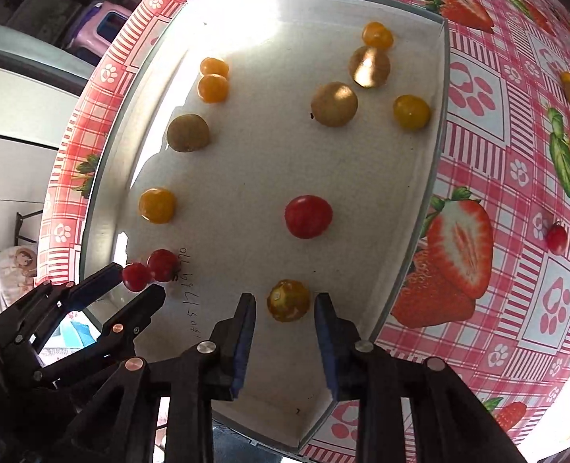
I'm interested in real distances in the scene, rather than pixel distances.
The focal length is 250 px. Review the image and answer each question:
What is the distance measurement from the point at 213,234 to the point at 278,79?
0.11 m

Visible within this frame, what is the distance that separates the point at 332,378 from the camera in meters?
0.07

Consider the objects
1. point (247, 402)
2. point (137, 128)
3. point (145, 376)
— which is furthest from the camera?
point (137, 128)

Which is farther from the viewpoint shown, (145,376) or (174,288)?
(174,288)

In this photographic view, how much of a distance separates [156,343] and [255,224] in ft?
0.41

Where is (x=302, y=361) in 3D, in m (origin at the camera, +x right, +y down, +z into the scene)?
(0.011, 0.080, 0.136)

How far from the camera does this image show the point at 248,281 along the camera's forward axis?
144mm

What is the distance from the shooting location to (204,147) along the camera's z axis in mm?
153

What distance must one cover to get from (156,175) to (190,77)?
0.283 feet

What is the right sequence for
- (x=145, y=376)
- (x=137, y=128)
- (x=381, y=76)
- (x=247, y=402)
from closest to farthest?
(x=145, y=376) < (x=381, y=76) < (x=247, y=402) < (x=137, y=128)

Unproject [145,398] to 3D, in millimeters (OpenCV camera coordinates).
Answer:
(-44, 53, 55)

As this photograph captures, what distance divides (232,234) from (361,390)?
0.368 ft

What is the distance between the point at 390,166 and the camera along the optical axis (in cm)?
12.5

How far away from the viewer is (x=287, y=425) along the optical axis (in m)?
0.12

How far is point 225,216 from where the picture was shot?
148 millimetres

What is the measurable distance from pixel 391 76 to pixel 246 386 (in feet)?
0.75

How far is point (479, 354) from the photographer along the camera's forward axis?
0.354ft

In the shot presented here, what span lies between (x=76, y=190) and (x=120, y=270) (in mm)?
91

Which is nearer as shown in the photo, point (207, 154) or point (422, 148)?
point (422, 148)

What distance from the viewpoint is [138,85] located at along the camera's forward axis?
0.14 m

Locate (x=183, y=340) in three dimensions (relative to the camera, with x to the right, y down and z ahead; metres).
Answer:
(-0.074, 0.079, 0.155)

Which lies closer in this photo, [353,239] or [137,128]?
[353,239]

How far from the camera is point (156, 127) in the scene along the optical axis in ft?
0.55
